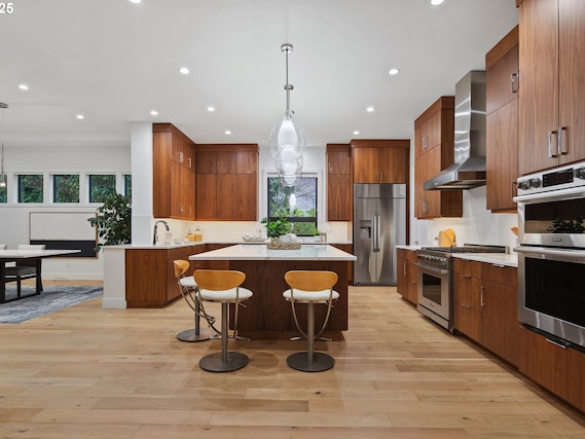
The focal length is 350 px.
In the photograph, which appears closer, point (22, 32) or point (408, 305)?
point (22, 32)

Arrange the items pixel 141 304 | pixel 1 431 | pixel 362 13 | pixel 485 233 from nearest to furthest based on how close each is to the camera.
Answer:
pixel 1 431, pixel 362 13, pixel 485 233, pixel 141 304

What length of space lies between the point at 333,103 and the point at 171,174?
9.30ft

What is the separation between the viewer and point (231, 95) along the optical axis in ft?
14.6

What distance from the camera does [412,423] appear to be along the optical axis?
6.62 feet

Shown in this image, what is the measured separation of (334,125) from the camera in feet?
19.0

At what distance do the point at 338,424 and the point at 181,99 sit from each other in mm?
4132

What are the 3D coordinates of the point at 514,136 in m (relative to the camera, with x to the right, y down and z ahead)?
(1.91, -0.72, 2.99)

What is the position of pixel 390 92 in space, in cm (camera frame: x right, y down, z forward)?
(120, -157, 430)

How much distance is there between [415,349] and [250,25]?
321 centimetres

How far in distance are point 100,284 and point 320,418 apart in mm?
6312

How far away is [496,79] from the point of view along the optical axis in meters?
3.29

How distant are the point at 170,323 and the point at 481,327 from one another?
3306 millimetres

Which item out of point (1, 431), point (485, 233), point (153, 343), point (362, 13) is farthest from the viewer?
point (485, 233)

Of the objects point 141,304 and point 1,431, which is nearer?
point 1,431

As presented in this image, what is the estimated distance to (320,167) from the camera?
24.3 ft

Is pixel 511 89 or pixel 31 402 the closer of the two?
pixel 31 402

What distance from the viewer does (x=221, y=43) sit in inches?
125

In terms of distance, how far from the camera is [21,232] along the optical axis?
24.3 feet

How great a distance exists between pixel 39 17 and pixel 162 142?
2832mm

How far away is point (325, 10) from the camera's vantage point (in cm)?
270

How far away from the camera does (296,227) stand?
7293 mm

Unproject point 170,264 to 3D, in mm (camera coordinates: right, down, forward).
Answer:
(-1757, 649, 5037)
